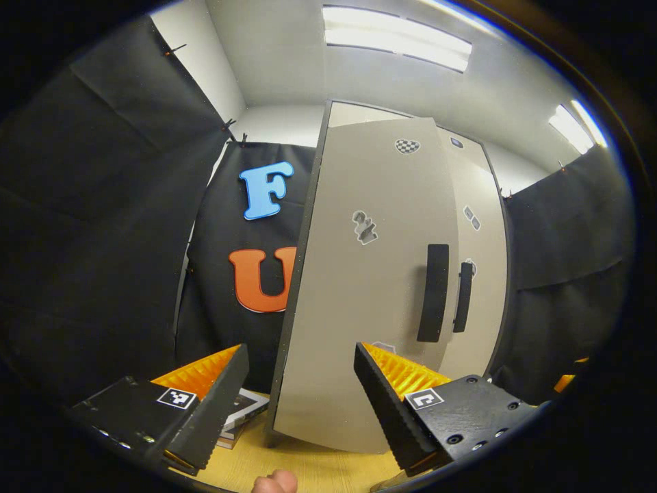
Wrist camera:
* **the books seen at <241, 409> distance from lens:** 40 cm
* **the point at <490, 260> z distance from camera:** 38 cm
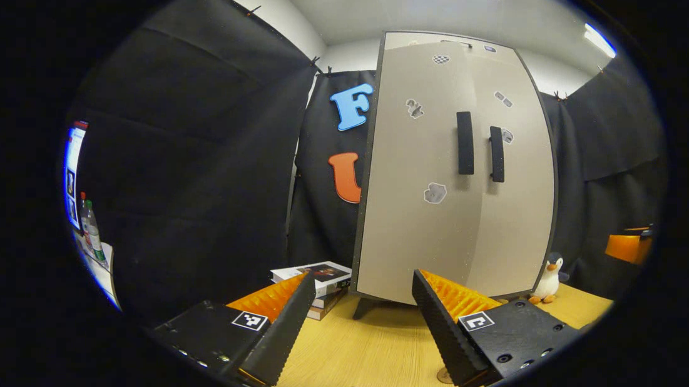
* **the beige cabinet seen at <460, 170> distance from lens:** 33 cm
* **the point at <330, 137> z distance from camera:** 104 cm
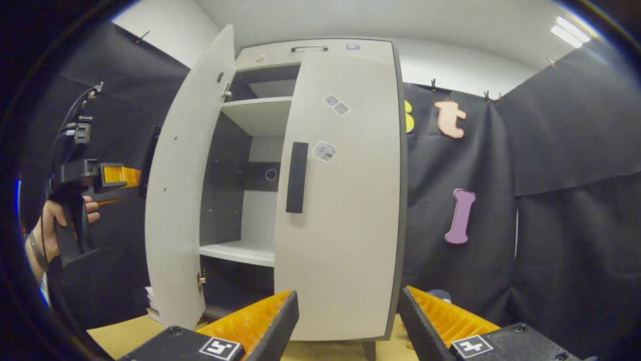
* **the point at <255, 65> distance from lens:** 57 cm
* **the point at <157, 209> z distance from camera:** 32 cm
